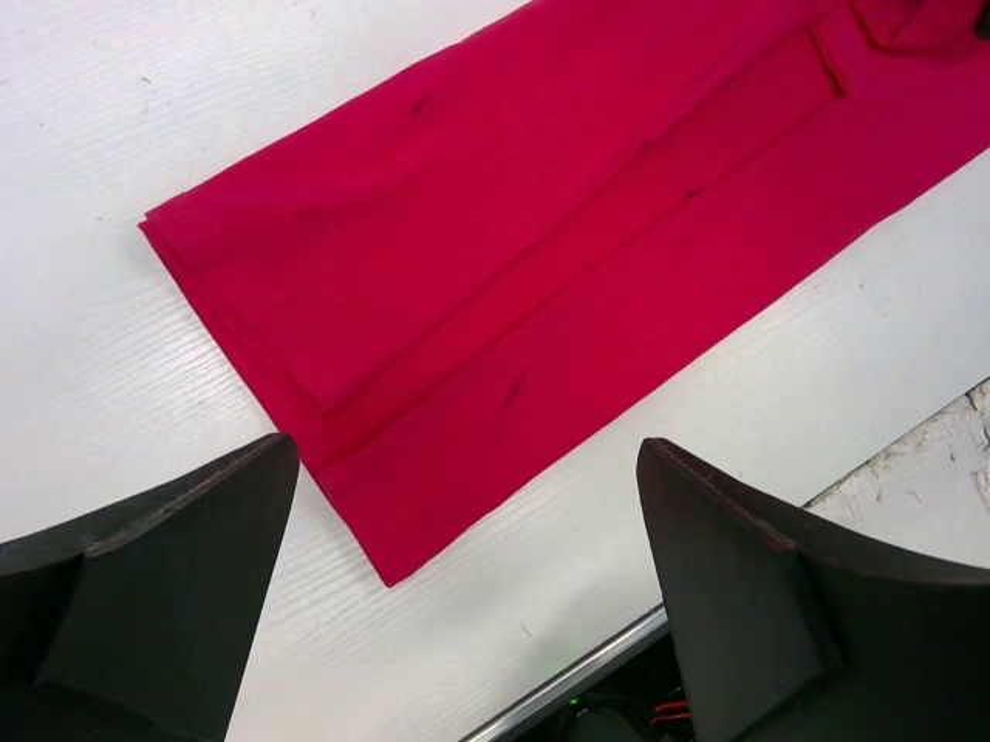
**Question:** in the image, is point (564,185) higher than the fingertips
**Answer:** Yes.

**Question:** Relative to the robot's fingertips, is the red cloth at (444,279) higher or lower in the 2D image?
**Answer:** The red cloth at (444,279) is higher in the 2D image.

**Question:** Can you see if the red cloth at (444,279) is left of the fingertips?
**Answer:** yes

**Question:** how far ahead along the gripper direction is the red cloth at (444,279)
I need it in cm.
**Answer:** I'd say 17.1 cm.

